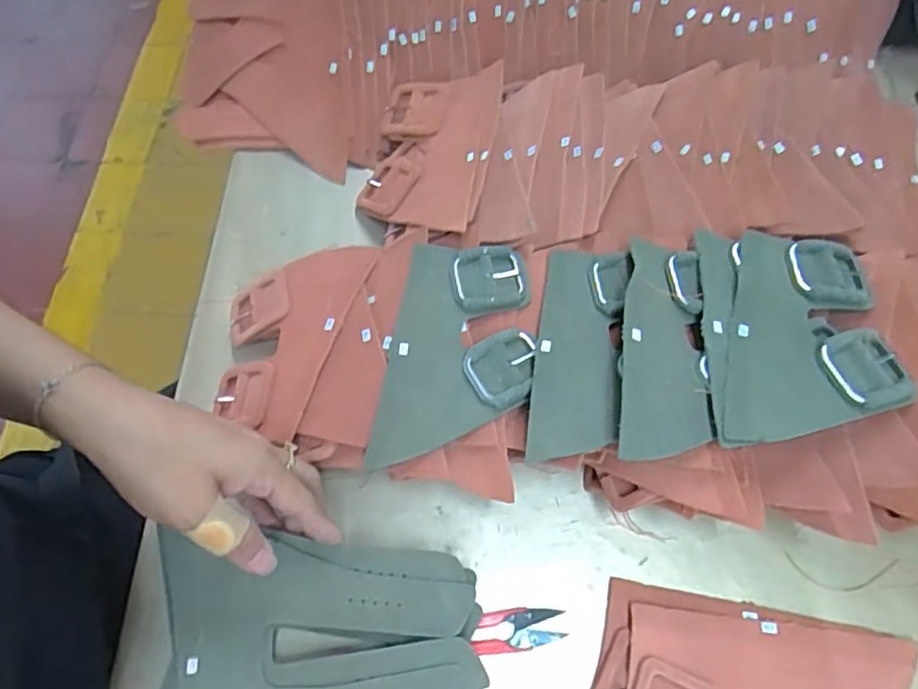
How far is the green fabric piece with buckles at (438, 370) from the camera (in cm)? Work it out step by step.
Opposite edges: (434, 244), (385, 468)
Real size ≈ 13.9 cm
Size in the image = √((434 - 385)² + (468 - 244)²) = 229 px
Focal length ≈ 610 px
Depth = focal length · real size / size in the image = 610 · 13.9 / 229 = 37.0 cm
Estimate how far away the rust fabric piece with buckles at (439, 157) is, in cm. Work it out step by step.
Opposite edges: (497, 62), (457, 232)
Real size ≈ 13.2 cm
Size in the image = √((497 - 457)² + (232 - 62)²) = 175 px
Depth = focal length · real size / size in the image = 610 · 13.2 / 175 = 46.0 cm
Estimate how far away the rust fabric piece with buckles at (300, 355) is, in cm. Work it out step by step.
Opposite edges: (365, 246), (273, 441)
Real size ≈ 14.8 cm
Size in the image = √((365 - 273)² + (441 - 246)²) = 216 px
Depth = focal length · real size / size in the image = 610 · 14.8 / 216 = 41.8 cm
